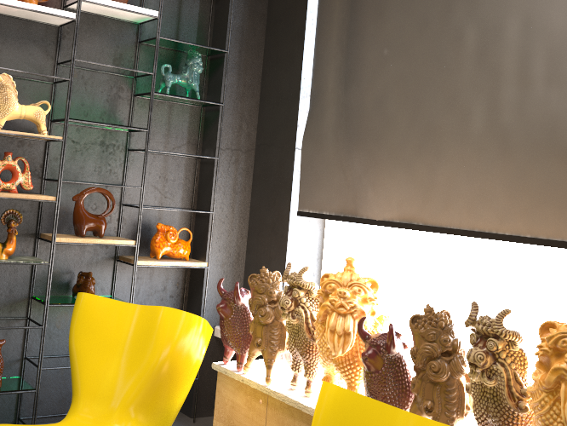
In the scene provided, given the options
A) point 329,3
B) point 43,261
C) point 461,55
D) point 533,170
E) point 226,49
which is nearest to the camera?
point 533,170

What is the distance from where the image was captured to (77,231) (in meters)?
4.29

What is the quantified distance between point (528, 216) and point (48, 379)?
2.82 meters

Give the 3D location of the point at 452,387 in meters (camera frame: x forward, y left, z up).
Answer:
(2.76, -0.60, -0.61)

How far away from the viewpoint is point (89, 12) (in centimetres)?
436

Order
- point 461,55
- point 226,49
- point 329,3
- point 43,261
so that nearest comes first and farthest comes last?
point 461,55 < point 43,261 < point 329,3 < point 226,49

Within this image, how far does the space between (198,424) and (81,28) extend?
2475 mm

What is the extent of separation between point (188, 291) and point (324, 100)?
1.54 meters

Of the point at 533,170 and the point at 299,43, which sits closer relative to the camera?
the point at 533,170

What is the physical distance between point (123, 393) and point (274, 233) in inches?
66.4

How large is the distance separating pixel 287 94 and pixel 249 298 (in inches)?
60.1

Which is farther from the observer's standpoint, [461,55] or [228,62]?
[228,62]

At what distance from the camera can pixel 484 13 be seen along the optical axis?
3457 millimetres

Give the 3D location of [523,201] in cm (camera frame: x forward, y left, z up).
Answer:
(325, -102, 5)

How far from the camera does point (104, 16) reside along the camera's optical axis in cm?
441

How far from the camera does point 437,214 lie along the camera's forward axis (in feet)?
11.9

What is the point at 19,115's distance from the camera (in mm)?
3975

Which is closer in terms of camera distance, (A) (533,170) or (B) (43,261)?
(A) (533,170)

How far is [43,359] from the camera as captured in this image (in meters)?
4.38

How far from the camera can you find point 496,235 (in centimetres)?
336

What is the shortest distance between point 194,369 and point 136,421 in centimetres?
33

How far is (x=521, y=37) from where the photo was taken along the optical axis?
10.8 ft

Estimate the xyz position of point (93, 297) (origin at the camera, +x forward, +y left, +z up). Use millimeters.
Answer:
(3437, 862, -381)
